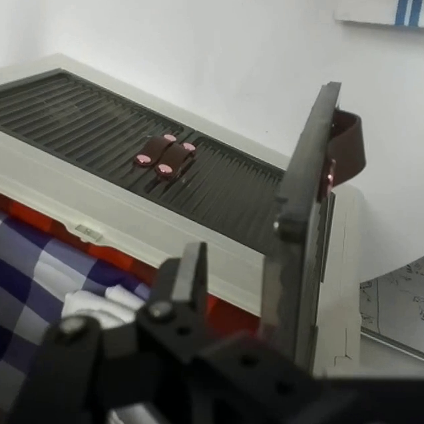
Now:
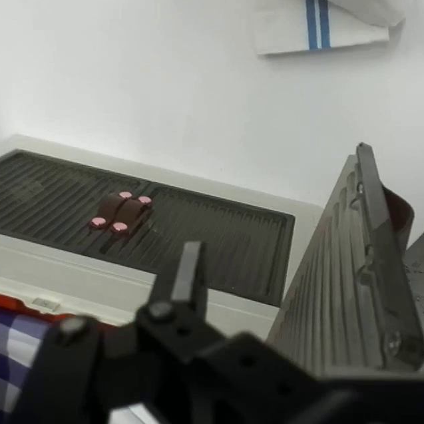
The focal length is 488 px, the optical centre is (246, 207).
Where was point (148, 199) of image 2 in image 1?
[192, 147]
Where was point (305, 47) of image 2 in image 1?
[390, 21]
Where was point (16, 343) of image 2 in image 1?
[45, 267]
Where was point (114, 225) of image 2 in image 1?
[159, 167]
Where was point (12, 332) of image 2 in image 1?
[43, 255]
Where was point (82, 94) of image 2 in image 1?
[137, 24]
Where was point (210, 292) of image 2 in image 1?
[253, 254]
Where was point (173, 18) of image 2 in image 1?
out of view
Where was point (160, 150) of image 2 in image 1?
[207, 99]
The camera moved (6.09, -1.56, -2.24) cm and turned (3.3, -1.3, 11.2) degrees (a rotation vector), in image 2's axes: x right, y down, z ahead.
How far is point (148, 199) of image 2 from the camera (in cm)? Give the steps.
Match in image 1: (192, 147)
Lens distortion: small
Without the rotation = (192, 147) rotated by (-3.3, 1.3, -11.2) degrees = (196, 186)
Parallax in x = 196 − 148 = 48 px
Pixels from centre = 196 − 246 = -50 px
Depth = (focal length × move right − pixels from centre × move ahead) / parallax = (488 × 6.09 − (-50) × (-2.24)) / 48 = (2971.92 − 112) / 48 = 2859.92 / 48 = 59.6 cm
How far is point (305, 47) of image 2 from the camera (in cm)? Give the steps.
Match in image 1: (390, 21)
Lens distortion: small
Without the rotation = (390, 21) rotated by (-3.3, 1.3, -11.2) degrees = (363, 26)
Parallax in x = 363 − 305 = 58 px
Pixels from centre = 363 − 246 = 117 px
Depth = (focal length × move right − pixels from centre × move ahead) / parallax = (488 × 6.09 − 117 × (-2.24)) / 58 = (2971.92 − (-262.08)) / 58 = 3234 / 58 = 55.8 cm
